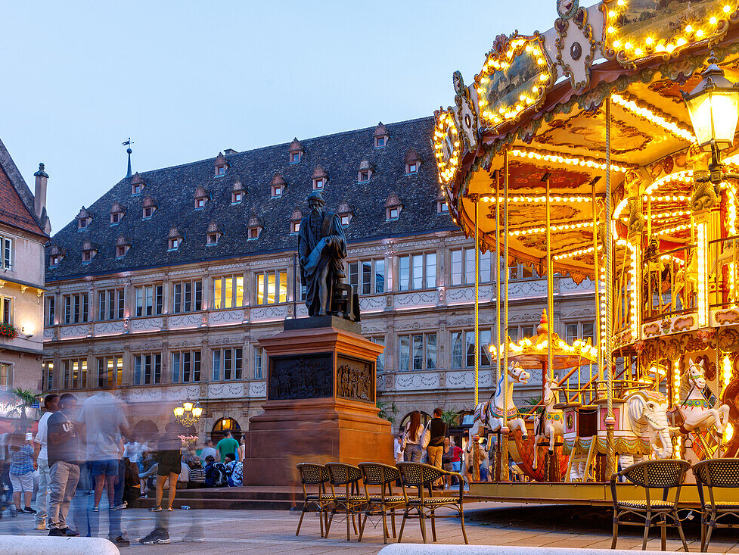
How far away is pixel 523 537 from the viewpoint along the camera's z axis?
10.3 metres

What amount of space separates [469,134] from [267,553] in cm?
762

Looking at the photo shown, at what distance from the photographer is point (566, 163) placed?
16.2 metres

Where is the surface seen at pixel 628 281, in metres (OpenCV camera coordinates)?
(5.06, 0.07, 19.87)

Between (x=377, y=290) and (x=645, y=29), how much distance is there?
33.0 m

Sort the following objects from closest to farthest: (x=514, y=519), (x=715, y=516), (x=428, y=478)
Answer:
(x=715, y=516), (x=428, y=478), (x=514, y=519)

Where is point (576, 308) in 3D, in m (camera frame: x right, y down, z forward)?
(7.97, 1.19, 39.04)

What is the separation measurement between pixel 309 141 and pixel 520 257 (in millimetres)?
30840

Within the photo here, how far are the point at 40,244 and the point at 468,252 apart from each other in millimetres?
19588

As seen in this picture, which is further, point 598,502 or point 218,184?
point 218,184

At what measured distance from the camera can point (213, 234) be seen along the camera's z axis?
1921 inches

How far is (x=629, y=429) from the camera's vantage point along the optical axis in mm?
12231

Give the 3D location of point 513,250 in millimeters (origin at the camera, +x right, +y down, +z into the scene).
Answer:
(3066, -565, 21652)

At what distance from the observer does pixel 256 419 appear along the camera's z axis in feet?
54.9

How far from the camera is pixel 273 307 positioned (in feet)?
150

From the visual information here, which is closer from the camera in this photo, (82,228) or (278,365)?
(278,365)

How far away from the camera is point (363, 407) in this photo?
1712cm

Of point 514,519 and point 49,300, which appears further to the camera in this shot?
point 49,300

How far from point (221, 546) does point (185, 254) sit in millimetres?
40560

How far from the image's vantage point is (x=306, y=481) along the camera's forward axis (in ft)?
35.5

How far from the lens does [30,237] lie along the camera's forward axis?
45246mm

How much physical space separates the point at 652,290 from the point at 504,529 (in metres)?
5.68

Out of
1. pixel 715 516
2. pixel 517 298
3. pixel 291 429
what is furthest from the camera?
pixel 517 298
